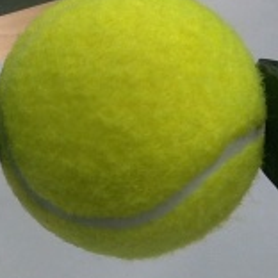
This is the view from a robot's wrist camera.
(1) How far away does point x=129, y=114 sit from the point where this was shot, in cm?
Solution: That's 6.5 centimetres.
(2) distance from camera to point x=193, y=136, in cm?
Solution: About 6.7 centimetres.
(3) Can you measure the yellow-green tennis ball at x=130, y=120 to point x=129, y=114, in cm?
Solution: About 0.1 centimetres apart.
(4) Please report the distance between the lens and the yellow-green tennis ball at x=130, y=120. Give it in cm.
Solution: It's about 6.5 centimetres away.
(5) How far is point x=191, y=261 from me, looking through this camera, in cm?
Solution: Around 26.7 centimetres.
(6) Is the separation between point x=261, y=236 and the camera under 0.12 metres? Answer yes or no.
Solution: no
